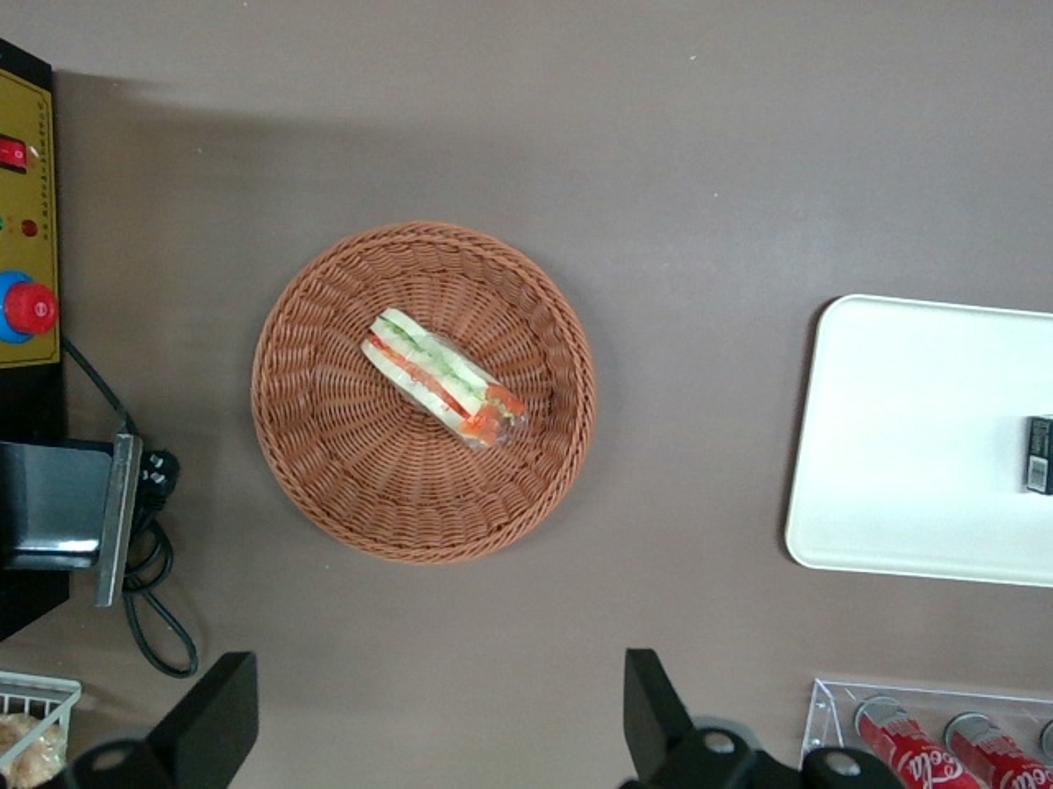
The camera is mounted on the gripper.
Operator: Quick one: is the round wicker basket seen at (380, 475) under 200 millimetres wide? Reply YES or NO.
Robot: NO
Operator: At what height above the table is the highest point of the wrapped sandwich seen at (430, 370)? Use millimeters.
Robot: 127
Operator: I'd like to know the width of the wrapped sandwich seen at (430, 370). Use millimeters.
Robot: 50
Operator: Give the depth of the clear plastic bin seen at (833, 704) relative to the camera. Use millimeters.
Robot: 645
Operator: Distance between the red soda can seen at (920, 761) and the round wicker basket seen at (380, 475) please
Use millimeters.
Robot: 539
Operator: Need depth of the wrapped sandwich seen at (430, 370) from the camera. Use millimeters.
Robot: 498
